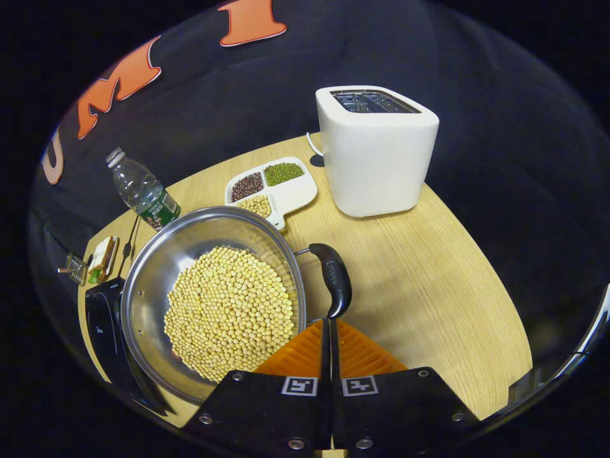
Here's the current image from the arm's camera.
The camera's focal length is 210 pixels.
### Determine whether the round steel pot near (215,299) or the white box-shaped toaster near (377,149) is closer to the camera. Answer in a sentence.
The white box-shaped toaster is closer to the camera.

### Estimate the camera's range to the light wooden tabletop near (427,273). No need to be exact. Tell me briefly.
Close to 191 millimetres.

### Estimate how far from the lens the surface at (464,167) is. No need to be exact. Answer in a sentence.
That's 431 millimetres.

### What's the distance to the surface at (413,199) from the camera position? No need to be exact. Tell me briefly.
221 millimetres or so.

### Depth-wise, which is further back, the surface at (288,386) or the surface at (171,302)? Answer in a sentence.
The surface at (171,302) is farther.

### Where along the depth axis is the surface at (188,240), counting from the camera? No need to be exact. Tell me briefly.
250 millimetres from the camera.

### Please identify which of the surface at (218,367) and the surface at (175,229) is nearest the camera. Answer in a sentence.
I'd say the surface at (218,367).

